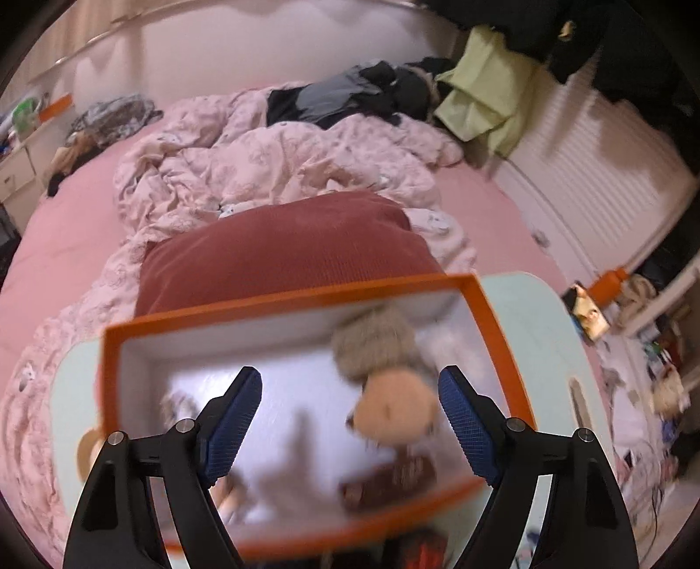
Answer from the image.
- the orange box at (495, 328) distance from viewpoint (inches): 6
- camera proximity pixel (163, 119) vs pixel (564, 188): pixel (564, 188)
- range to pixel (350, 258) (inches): 9
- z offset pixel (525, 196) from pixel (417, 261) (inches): 18
